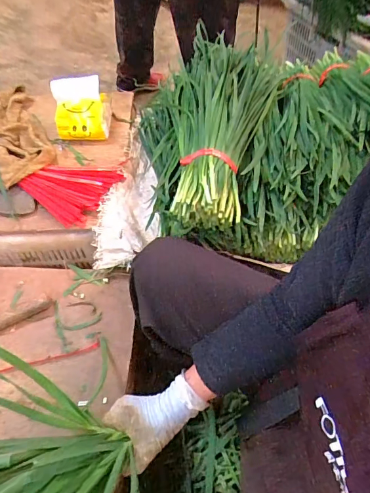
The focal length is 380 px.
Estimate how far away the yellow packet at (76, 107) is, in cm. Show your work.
Opposite edges: (80, 76), (80, 140)
Actual size ≈ 13.6 cm
Apparent size = 140 − 76 = 64 px
Depth = focal length × actual size ÷ apparent size = 380 × 13.6 ÷ 64 = 80.8 cm
